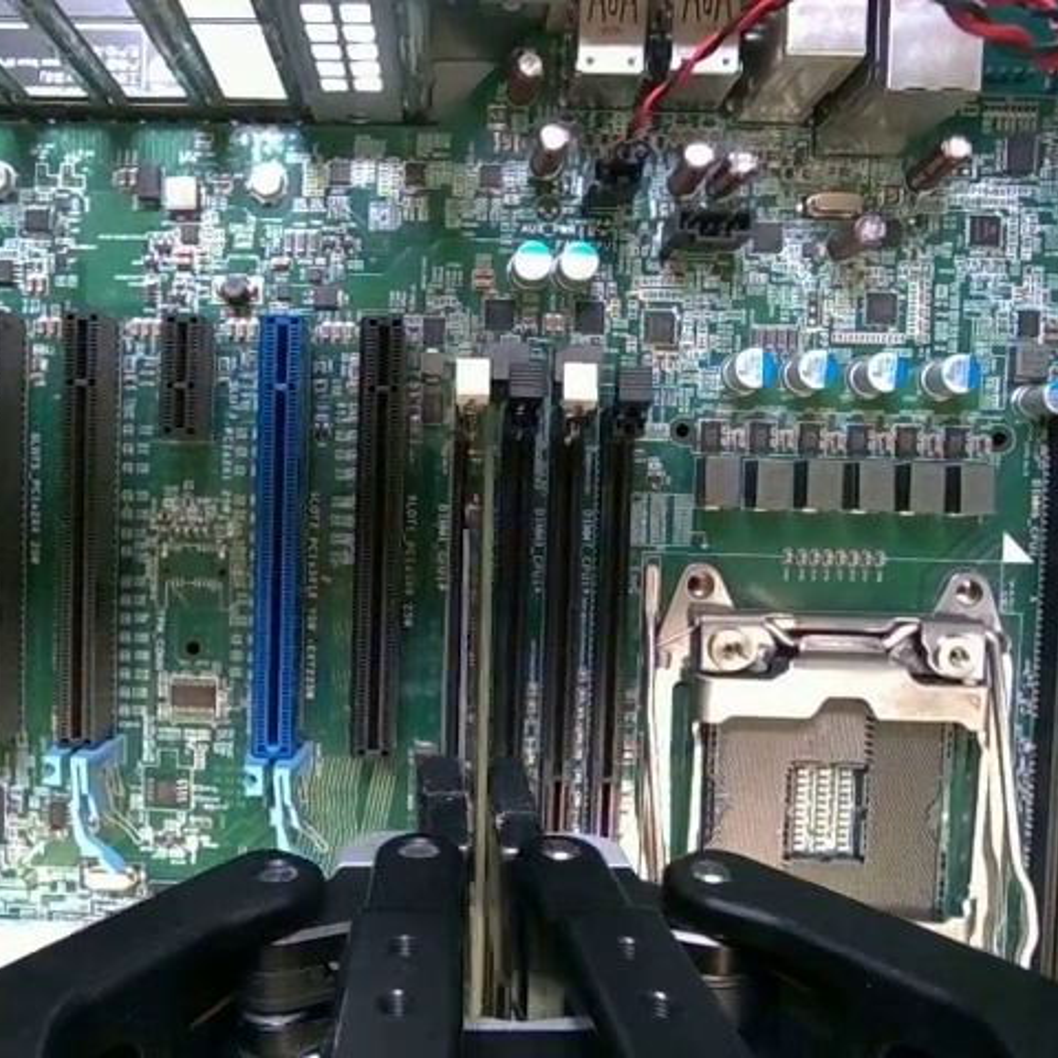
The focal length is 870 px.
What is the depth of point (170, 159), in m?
0.183
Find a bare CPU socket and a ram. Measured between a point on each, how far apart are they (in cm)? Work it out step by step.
Bare CPU socket: at (836, 770), depth ≈ 18.0 cm
Ram: at (477, 576), depth ≈ 18.1 cm
Difference in the image plane ≈ 8.5 cm
Depth difference = 18.1 - 18.0 = 0.1 cm
Straight-line distance = √(difference in the image plane² + depth difference²) = √(8.5² + 0.1²) = 8.5 cm
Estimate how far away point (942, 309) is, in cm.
17.9
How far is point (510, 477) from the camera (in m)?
0.179
